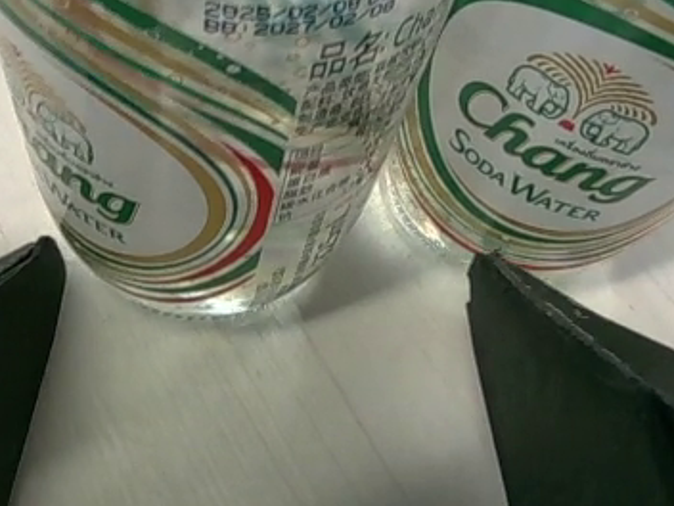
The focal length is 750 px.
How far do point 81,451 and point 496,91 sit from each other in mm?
96

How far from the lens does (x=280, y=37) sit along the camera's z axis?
0.246 feet

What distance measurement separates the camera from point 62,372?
5.61 inches

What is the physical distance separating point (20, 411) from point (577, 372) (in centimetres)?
9.2

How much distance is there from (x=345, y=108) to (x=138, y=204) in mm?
32

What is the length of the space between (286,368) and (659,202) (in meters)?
0.07

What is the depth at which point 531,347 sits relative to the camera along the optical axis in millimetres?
115

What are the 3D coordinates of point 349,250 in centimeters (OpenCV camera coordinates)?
(0.3, -0.1, 16.6)

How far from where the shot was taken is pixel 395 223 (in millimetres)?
171

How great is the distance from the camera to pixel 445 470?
0.15m

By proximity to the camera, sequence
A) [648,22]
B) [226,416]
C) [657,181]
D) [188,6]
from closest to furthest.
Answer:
[188,6], [648,22], [657,181], [226,416]

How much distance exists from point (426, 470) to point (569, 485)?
50 mm

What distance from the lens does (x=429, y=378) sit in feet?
0.52

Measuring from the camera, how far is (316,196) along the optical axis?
0.347ft

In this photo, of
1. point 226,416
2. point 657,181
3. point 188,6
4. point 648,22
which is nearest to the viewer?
point 188,6

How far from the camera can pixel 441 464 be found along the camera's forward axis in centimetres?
15.0

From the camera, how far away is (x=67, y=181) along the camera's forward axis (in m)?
0.10

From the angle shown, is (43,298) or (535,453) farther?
(43,298)

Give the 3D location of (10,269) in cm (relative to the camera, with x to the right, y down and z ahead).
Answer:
(-5.6, 0.3, 12.7)

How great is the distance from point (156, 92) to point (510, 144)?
2.47 inches

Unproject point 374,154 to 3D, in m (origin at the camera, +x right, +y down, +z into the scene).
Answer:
(0.005, -0.014, 0.107)

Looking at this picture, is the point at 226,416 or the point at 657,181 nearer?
the point at 657,181

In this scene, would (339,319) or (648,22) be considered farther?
(339,319)
